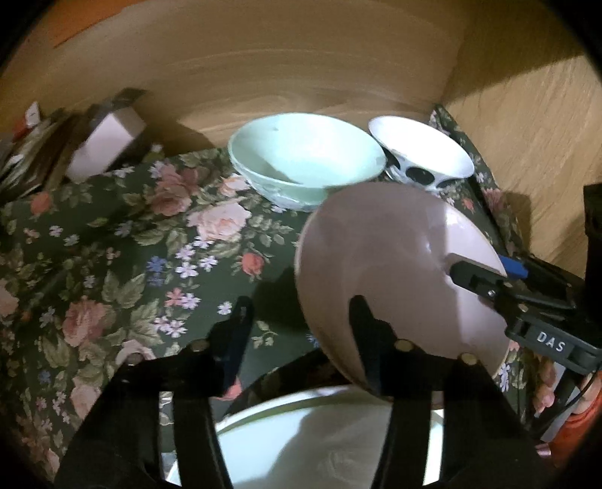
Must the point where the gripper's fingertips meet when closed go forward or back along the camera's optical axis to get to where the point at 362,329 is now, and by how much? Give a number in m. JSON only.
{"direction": "back", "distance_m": 0.042}

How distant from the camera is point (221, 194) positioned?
218mm

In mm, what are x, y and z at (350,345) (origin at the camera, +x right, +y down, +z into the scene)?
(26, 53, 110)

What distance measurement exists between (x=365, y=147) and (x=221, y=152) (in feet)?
0.485

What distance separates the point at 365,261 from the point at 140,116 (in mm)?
261

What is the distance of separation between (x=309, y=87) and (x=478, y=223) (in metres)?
0.267

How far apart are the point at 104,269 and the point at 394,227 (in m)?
0.252

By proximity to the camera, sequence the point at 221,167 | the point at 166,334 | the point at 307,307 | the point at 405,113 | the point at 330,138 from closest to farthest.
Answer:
the point at 307,307 < the point at 166,334 < the point at 221,167 < the point at 330,138 < the point at 405,113

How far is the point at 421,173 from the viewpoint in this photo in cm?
20.8

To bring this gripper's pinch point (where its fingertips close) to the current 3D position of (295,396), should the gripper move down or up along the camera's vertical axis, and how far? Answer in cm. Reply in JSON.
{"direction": "down", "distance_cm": 4.2}

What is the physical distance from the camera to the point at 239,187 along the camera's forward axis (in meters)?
0.227

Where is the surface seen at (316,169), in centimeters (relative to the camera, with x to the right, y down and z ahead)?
(1.7, -8.2, 24.9)

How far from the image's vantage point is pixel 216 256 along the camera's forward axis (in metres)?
0.172

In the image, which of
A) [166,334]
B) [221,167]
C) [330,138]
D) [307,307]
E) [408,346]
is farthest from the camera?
[330,138]

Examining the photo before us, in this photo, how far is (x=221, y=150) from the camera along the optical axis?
0.690 ft

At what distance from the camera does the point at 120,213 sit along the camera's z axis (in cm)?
14.6

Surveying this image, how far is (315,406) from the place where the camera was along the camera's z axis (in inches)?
3.73

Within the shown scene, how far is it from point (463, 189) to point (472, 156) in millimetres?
52

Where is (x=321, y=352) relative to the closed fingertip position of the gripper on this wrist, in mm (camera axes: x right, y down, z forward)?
(13, 38, 11)

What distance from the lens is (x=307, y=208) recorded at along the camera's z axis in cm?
19.4

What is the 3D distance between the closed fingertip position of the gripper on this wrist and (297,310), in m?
0.029

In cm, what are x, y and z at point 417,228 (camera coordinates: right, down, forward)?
(9.4, -1.2, 17.0)

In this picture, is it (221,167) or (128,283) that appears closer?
(128,283)

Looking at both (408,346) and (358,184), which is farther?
(358,184)

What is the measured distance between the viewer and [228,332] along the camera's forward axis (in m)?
0.085

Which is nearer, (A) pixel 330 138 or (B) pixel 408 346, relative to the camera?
(B) pixel 408 346

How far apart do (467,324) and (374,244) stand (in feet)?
0.312
